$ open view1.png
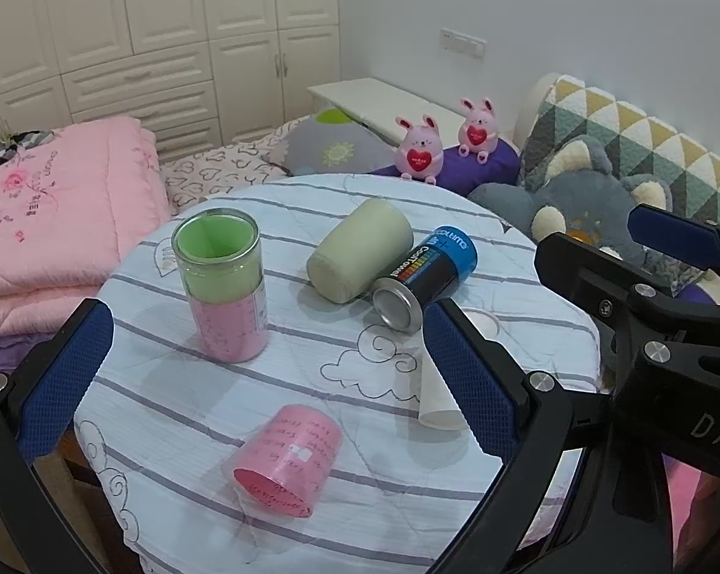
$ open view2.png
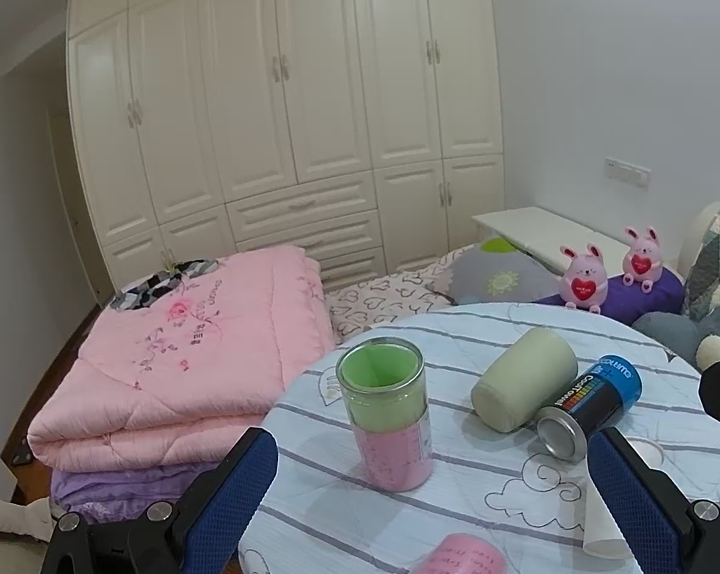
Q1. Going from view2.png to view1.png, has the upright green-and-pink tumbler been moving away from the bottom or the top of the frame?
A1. The bottom.

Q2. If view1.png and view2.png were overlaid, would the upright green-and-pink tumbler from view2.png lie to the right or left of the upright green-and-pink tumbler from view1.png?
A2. Right.

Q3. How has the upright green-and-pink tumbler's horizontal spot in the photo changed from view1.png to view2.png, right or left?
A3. Right.

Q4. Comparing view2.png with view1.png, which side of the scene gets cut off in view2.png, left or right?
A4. Right.

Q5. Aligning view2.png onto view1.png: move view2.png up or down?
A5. Up.

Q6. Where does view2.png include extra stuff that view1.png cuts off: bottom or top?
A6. Top.

